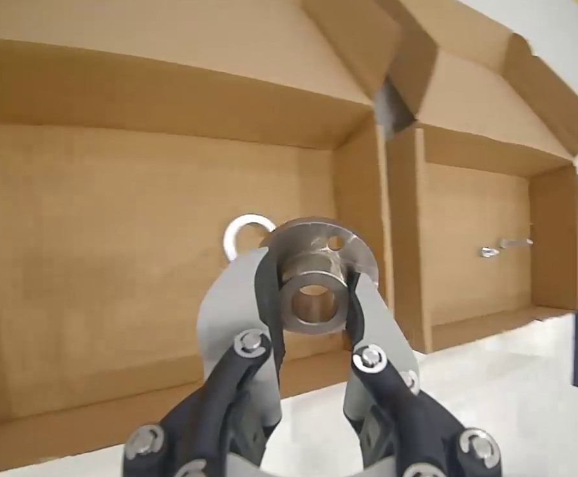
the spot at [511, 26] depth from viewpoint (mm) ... 1750
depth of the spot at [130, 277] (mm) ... 238
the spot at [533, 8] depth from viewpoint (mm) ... 1869
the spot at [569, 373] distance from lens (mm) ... 501
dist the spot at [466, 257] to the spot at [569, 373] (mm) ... 393
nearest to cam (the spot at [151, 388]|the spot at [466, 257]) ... spot at [151, 388]
